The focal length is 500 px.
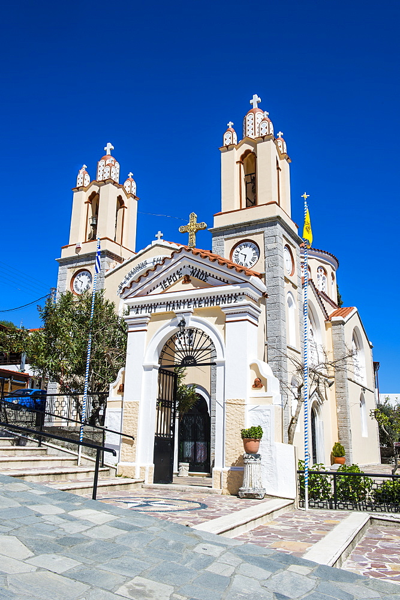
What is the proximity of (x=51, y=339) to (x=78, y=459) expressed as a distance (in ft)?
21.5

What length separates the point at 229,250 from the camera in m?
18.3

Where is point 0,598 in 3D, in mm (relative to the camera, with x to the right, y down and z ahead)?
(-1501, 2242, 3727)

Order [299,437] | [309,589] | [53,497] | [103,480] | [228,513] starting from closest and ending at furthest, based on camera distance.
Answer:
1. [309,589]
2. [53,497]
3. [228,513]
4. [103,480]
5. [299,437]

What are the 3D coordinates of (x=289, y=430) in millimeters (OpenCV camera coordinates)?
(2605, 3777, 14359)

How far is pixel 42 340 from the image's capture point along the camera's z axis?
17594 mm

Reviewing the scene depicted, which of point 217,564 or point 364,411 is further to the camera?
point 364,411

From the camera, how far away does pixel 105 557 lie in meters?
4.87

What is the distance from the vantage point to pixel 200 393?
21.2 meters

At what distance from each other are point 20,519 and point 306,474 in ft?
22.3

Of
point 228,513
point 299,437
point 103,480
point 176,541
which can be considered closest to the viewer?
point 176,541

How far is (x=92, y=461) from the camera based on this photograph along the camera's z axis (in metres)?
12.3

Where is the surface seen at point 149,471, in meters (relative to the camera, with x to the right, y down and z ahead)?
(-1.28, 4.30, 12.45)

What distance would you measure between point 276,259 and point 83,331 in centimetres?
724

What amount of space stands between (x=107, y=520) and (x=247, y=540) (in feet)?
7.35

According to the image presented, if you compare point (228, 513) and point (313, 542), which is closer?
point (313, 542)

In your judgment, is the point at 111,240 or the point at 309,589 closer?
the point at 309,589

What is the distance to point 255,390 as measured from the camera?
11.8 m

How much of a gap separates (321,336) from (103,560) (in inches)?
786

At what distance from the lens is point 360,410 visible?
26.5m

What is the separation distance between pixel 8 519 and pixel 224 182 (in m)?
15.7

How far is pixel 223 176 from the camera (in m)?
19.2

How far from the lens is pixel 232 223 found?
1831 centimetres
